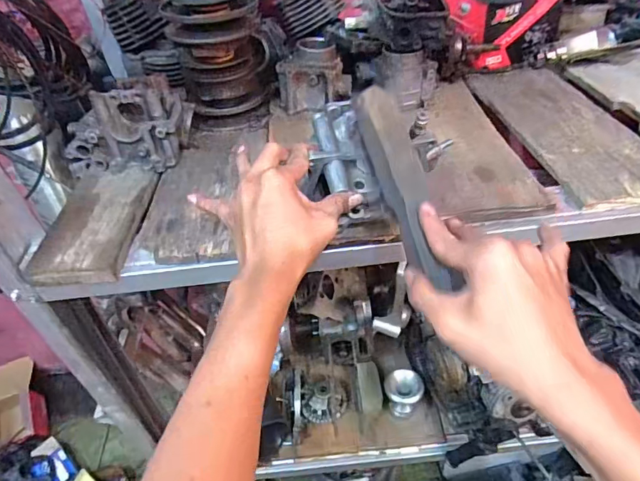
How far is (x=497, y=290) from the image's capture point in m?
0.280

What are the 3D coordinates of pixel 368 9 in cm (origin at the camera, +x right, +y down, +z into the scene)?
(7.9, -37.9, 76.3)

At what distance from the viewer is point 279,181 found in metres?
0.385

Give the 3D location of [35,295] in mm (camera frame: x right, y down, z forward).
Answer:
(-333, 65, 545)

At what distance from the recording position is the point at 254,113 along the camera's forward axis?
76.9 centimetres

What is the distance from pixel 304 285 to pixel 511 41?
61.6 centimetres

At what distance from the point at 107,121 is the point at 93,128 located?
2.3 cm

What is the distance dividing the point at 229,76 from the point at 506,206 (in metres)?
0.453

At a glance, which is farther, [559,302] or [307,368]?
[307,368]

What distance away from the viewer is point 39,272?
0.511 meters

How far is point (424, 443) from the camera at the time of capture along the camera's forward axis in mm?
942

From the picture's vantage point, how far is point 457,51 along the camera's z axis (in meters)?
0.804

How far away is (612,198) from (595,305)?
533mm

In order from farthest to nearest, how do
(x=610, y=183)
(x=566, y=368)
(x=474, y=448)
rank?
(x=474, y=448)
(x=610, y=183)
(x=566, y=368)

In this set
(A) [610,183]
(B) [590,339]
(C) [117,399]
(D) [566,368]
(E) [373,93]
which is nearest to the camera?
(D) [566,368]

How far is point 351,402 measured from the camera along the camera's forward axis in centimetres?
97.5

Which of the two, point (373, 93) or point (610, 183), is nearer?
point (373, 93)

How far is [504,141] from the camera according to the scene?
0.663m

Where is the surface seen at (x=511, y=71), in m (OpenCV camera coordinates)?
(0.349, -0.309, 0.847)

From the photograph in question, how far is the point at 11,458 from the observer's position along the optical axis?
139.5cm

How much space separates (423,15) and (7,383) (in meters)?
1.572

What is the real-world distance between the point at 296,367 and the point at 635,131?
30.77 inches

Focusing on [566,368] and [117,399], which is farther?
[117,399]
